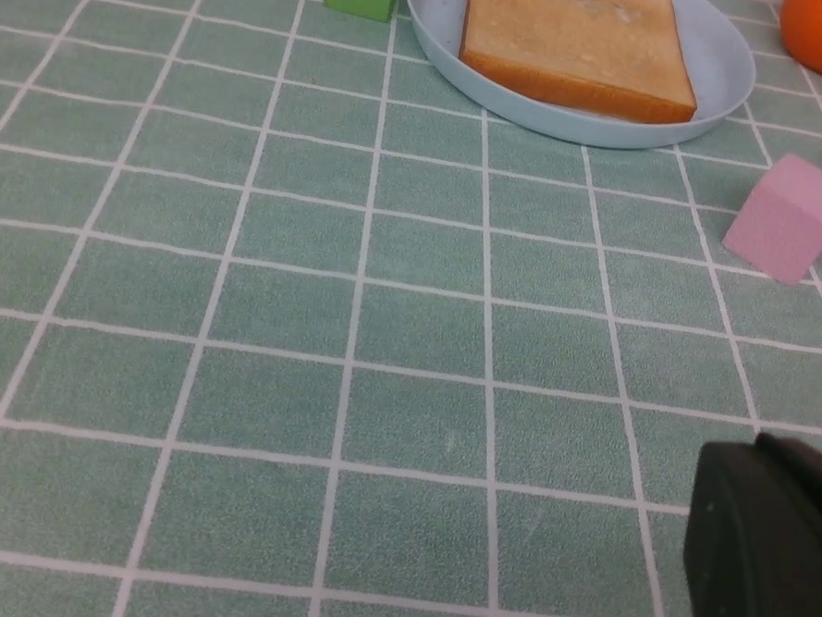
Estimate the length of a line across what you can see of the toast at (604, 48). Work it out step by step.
True size ≈ 11.4 cm
Endpoints: (465, 16), (686, 68)
Size in pixels = √((686 - 465)² + (68 - 16)²) = 227 px
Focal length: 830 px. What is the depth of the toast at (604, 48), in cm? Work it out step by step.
Distance from the camera = focal length · true size / size in pixels = 830 · 11.4 / 227 = 41.7 cm
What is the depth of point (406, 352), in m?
0.28
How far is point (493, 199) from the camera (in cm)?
35.0
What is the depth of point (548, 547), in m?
0.24
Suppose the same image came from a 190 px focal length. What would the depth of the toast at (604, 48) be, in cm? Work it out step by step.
Distance from the camera = focal length · true size / size in pixels = 190 · 11.4 / 227 = 9.5 cm
